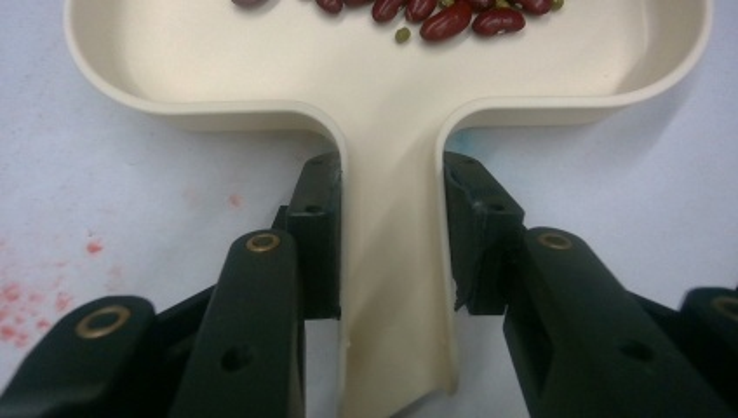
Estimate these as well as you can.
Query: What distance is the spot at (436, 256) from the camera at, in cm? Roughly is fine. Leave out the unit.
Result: 9
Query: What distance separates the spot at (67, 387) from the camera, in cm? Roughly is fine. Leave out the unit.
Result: 4
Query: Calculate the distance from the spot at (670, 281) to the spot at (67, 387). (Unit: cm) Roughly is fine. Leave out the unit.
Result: 14
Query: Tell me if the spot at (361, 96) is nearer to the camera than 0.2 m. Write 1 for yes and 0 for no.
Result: 1
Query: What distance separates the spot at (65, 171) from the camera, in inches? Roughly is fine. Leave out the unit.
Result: 5
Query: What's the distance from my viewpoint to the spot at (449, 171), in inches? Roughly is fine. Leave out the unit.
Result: 3
